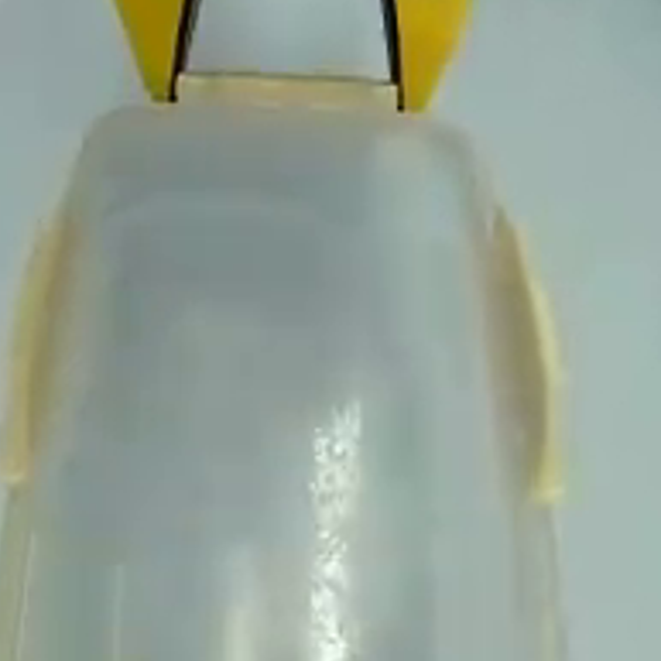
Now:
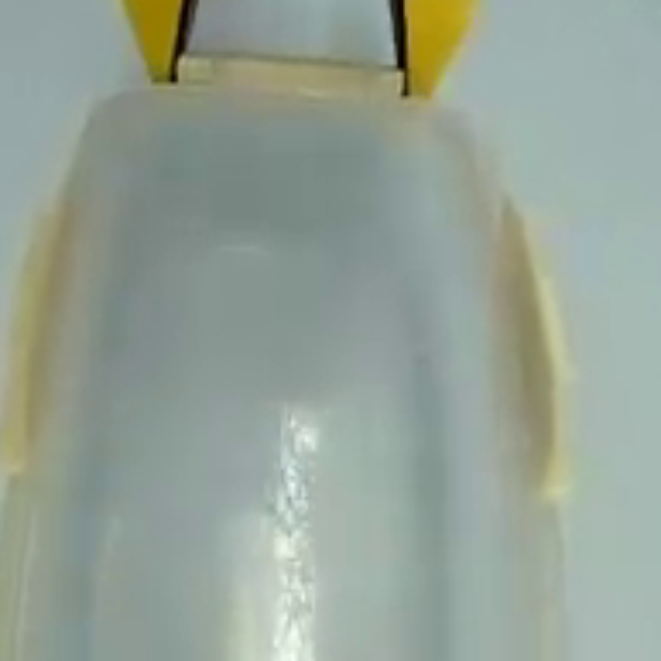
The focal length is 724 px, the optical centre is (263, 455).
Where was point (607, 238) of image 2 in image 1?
[582, 284]
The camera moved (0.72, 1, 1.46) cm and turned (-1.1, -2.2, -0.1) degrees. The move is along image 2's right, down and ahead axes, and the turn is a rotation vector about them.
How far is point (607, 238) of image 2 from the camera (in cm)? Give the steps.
In image 1: (582, 284)
Lens distortion: too large to triangulate
Depth by eye ≈ 25.7 cm
